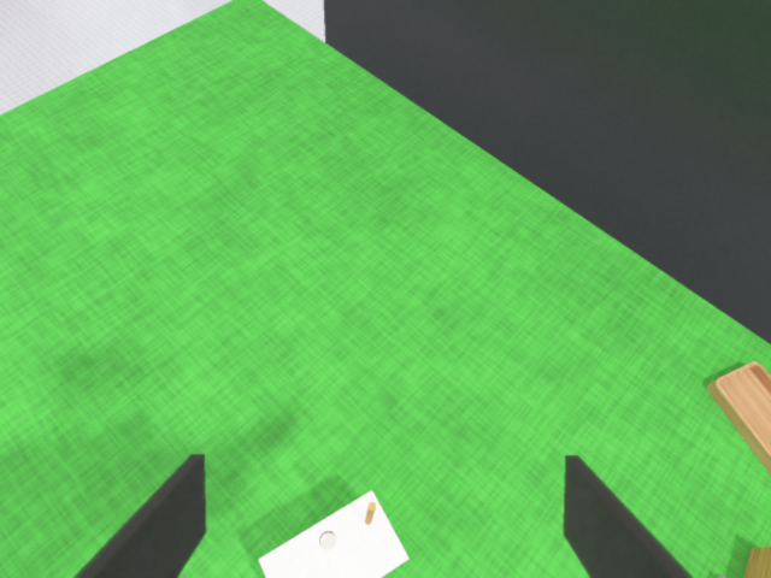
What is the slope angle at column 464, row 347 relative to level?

Approximately 0 deg.

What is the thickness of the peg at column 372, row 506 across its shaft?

Approximately 0.4 cm.

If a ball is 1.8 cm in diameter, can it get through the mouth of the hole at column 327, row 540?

No.

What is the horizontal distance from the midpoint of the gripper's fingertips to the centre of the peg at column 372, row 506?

Approximately 1.4 cm.

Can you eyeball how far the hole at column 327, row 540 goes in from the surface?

Approximately 1.8 cm.

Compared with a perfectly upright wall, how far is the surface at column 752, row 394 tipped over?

Approximately 90 deg.

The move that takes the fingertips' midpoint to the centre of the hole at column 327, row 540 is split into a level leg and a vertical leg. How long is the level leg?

Approximately 2.2 cm.

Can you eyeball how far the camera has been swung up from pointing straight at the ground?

Approximately 30 deg.

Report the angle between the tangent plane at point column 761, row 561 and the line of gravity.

Approximately 0 deg.

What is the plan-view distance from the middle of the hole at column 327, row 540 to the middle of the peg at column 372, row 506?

Approximately 2.5 cm.

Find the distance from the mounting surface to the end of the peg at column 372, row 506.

Approximately 6.6 cm.

